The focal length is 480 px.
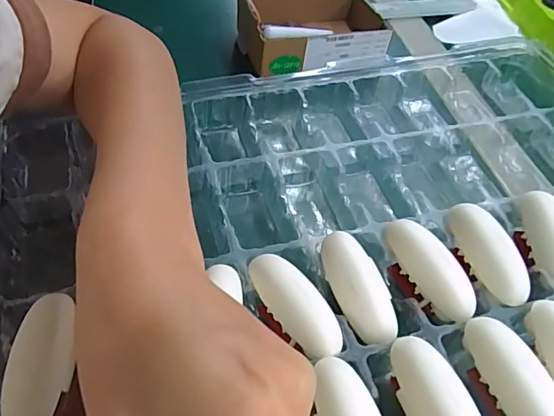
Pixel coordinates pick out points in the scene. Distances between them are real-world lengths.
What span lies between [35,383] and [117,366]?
119 millimetres

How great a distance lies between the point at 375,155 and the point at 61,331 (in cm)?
25.1

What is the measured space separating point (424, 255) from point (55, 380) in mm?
208

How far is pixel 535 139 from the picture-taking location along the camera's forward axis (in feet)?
1.346

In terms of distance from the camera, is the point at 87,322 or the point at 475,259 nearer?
the point at 87,322

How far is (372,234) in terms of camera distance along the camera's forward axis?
0.986 feet

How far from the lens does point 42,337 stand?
0.768 feet

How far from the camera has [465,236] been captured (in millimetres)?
302

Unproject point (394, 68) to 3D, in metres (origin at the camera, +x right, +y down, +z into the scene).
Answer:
(0.099, -0.118, 0.413)

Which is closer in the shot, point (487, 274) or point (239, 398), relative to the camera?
point (239, 398)

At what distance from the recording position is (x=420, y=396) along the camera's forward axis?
23.5 cm

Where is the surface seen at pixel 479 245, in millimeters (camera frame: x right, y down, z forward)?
(120, 22, 295)

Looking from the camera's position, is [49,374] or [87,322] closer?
[87,322]

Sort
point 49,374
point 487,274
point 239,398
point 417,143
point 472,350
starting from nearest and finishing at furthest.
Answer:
1. point 239,398
2. point 49,374
3. point 472,350
4. point 487,274
5. point 417,143

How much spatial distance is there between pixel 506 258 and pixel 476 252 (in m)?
0.017

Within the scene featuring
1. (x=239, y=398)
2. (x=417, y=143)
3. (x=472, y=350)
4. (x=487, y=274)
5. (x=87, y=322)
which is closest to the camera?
(x=239, y=398)

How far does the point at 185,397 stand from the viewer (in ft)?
0.402

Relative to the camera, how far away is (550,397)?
23.4 cm

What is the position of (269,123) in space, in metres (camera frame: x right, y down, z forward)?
(-0.006, -0.068, 0.391)

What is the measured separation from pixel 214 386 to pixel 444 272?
0.193m

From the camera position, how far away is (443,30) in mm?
528

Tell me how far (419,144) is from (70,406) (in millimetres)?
304

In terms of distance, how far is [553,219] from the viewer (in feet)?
1.000
